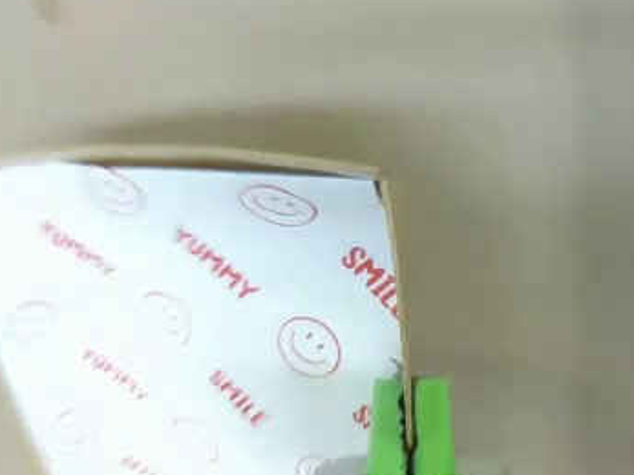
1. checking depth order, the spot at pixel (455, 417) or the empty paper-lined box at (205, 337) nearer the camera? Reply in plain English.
Looking at the spot at pixel (455, 417) and the empty paper-lined box at (205, 337), what sits nearer the lens is the empty paper-lined box at (205, 337).
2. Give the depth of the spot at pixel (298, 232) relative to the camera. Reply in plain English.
The spot at pixel (298, 232) has a depth from the camera of 0.145 meters.
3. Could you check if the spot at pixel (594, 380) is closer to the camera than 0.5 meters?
Yes.
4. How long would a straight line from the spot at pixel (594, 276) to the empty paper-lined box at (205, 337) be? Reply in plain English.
A straight line from the spot at pixel (594, 276) to the empty paper-lined box at (205, 337) would be 0.129 meters long.
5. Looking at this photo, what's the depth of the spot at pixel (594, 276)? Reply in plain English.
Measured from the camera, the spot at pixel (594, 276) is 0.207 meters away.
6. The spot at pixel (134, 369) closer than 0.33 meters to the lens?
Yes.
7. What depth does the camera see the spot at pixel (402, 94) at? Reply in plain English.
From the viewpoint of this photo, the spot at pixel (402, 94) is 0.205 meters away.
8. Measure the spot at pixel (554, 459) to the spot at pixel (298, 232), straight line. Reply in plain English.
Going straight from the spot at pixel (554, 459) to the spot at pixel (298, 232) covers 0.151 meters.
